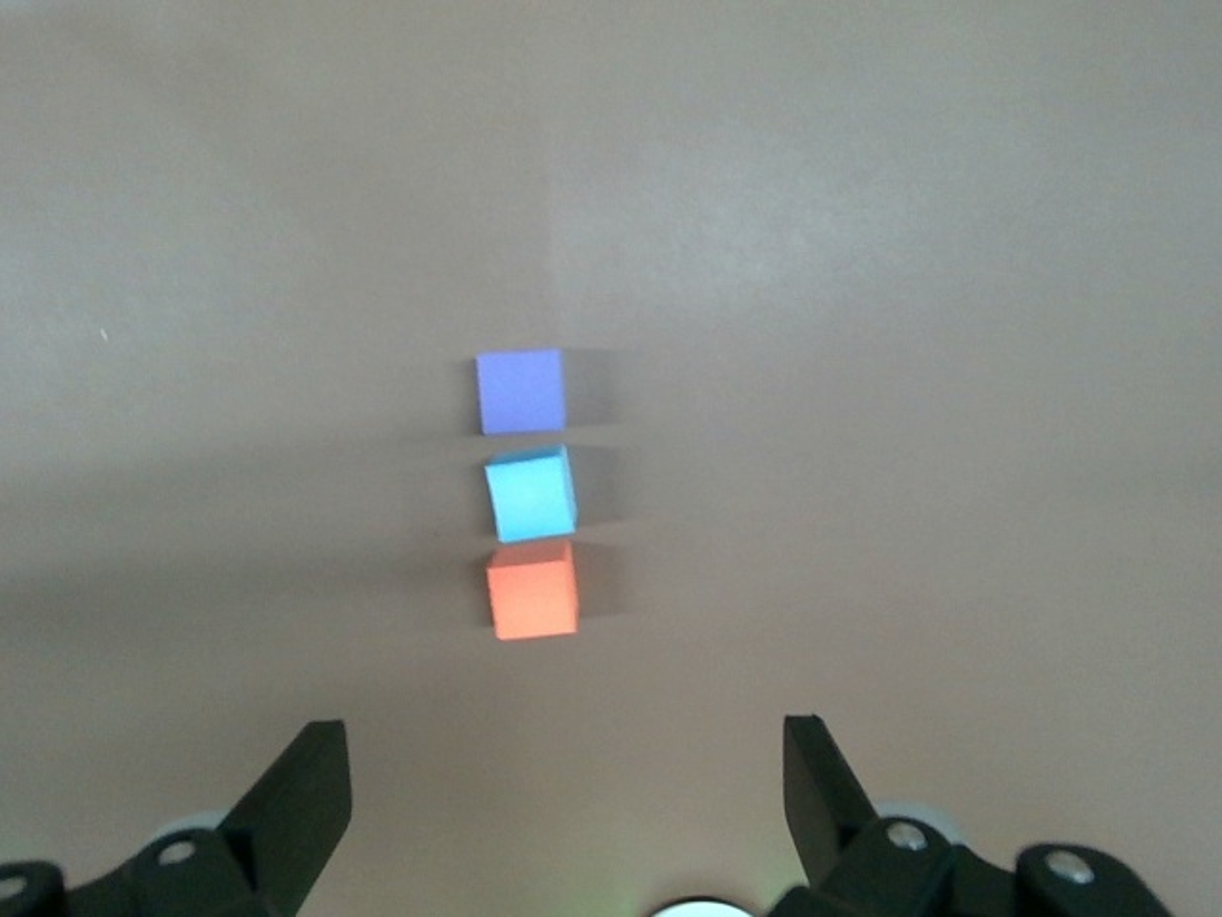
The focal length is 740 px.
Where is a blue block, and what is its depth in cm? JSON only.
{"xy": [520, 381], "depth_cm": 55.1}
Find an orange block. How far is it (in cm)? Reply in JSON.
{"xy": [531, 581], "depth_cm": 58.3}
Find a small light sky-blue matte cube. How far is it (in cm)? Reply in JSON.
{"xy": [527, 482], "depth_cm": 57.8}
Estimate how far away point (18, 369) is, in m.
0.603
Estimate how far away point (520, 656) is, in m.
0.659
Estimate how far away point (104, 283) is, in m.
0.592
